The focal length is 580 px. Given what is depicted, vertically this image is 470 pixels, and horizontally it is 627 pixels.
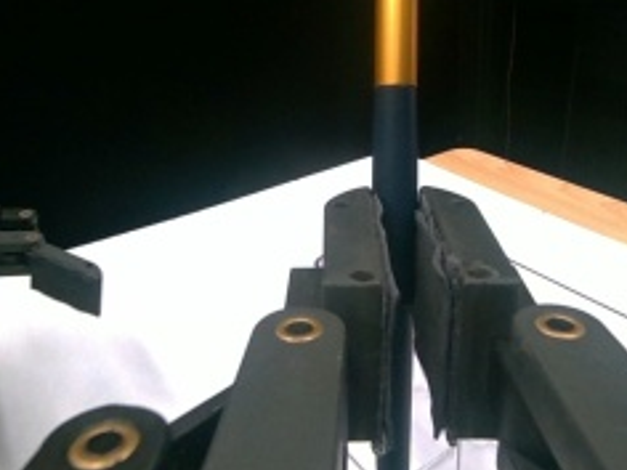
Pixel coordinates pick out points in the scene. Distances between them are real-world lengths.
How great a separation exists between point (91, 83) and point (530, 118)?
1.14 m

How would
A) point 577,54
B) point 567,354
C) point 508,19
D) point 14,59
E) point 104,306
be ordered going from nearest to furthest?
1. point 567,354
2. point 104,306
3. point 14,59
4. point 508,19
5. point 577,54

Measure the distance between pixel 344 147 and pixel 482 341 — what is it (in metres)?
1.17

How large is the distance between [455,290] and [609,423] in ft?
0.09

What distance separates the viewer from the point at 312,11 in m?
1.08

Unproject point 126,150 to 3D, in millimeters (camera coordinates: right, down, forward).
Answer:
(-307, -141, 963)

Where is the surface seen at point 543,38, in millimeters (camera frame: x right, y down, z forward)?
(601, -514, 1448)

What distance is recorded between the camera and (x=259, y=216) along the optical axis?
509 millimetres

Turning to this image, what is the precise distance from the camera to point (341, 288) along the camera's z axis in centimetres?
7.3

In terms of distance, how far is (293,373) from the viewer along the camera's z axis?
0.06 metres

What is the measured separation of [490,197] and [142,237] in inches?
11.82

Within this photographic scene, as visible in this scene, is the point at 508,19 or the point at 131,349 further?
the point at 508,19

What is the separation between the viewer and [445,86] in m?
1.41

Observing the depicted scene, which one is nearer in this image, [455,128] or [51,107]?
[51,107]

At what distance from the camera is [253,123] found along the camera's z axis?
3.535ft

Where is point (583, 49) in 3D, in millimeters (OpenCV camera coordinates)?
(727, -501, 1487)

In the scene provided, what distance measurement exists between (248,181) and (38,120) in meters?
0.38

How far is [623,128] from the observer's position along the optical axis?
4.908 feet

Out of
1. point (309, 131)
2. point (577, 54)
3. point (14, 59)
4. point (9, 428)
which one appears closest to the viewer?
point (9, 428)

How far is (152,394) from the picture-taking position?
327 mm

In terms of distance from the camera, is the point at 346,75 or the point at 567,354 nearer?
the point at 567,354

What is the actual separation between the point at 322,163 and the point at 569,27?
0.82 meters

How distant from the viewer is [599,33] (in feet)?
4.73
